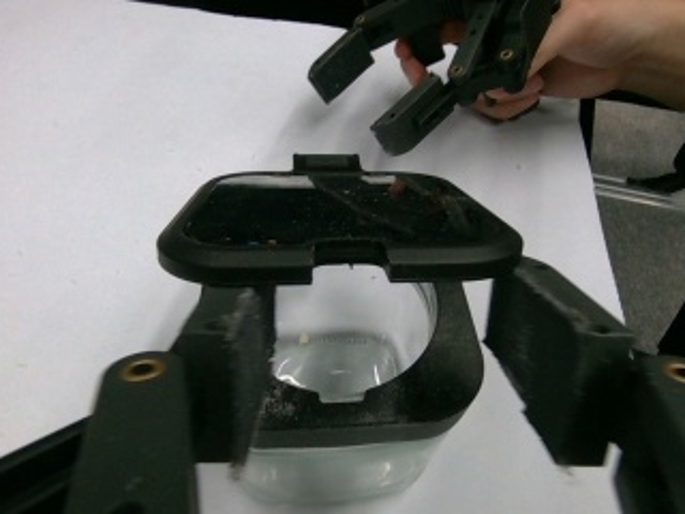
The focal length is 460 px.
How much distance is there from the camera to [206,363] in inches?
2.76

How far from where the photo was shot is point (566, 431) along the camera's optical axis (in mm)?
74

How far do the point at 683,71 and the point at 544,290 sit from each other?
28.2 centimetres

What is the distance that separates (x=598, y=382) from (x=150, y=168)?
0.267 m

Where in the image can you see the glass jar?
(349, 395)

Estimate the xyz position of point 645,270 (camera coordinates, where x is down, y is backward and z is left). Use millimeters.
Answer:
(34, -1117, -733)

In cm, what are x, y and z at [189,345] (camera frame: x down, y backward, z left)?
(1.3, -6.9, 2.3)

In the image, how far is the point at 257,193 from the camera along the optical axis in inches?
4.48

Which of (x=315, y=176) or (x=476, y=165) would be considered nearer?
(x=315, y=176)

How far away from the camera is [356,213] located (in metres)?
0.099

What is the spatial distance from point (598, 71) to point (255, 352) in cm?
29.3

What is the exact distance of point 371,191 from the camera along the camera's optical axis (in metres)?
0.116

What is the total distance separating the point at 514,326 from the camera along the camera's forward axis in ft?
0.292

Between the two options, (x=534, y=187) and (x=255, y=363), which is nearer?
(x=255, y=363)

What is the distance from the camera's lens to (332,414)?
10.7 cm

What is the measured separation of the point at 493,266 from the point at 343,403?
48 millimetres

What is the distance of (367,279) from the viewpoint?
0.771 ft

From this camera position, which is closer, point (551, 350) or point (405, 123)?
point (551, 350)
